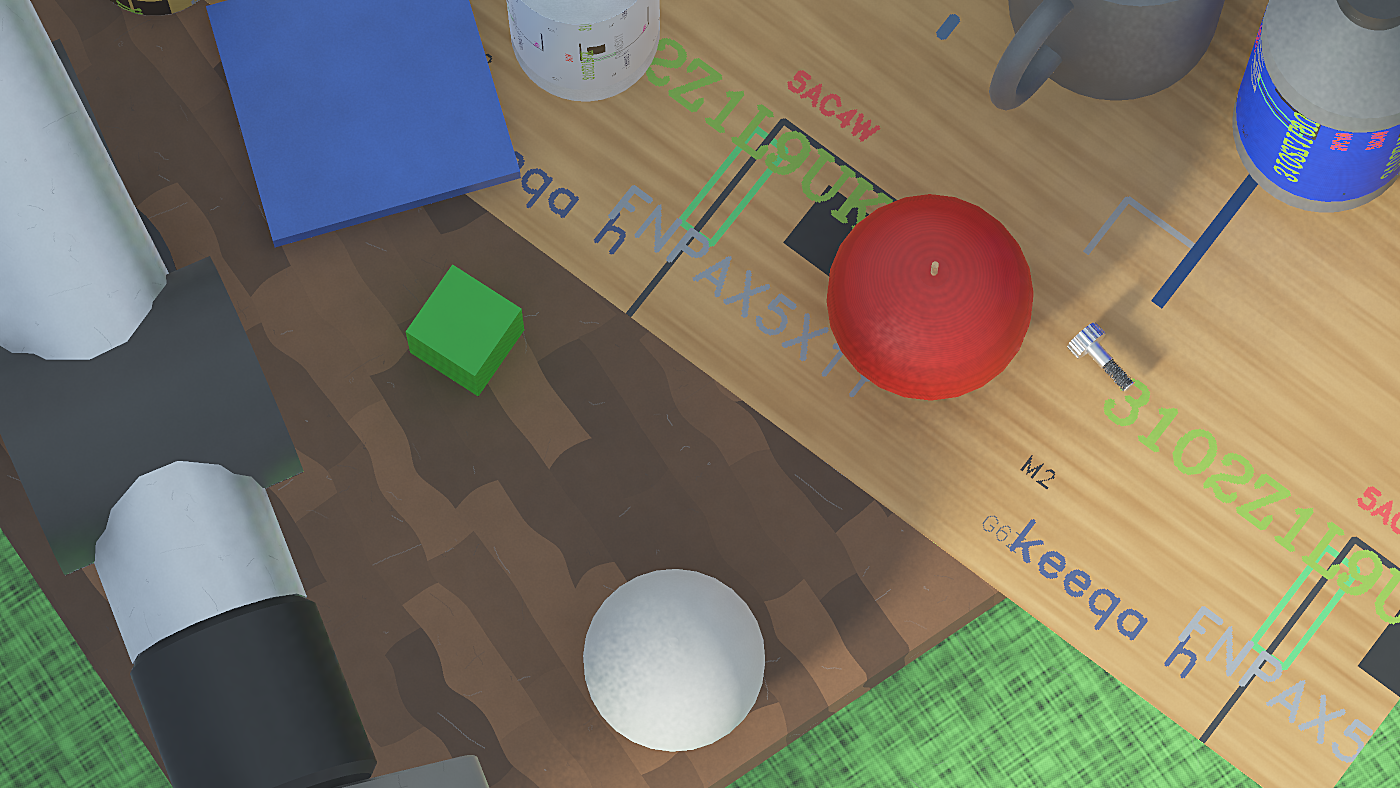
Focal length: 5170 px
Operator: Quick one: depth of the bolt at pixel (1099,354), in metres? Just the number.
Robot: 1.94
Operator: Depth of the ball at pixel (674,660) from the viewer, in metres? Just the number.
Robot: 1.86
Operator: How much farther from the viewer is the tile at pixel (360,107) than the spot at pixel (246,714), in metres? Just the number.
Robot: 0.46
Operator: From where this photo was taken, how far away is the spot at pixel (652,742), in metres? Just the number.
Robot: 1.88
Operator: how far away is the tile at pixel (360,107) from the bolt at pixel (1099,354)
In metres, please. Just the number.
Robot: 0.30
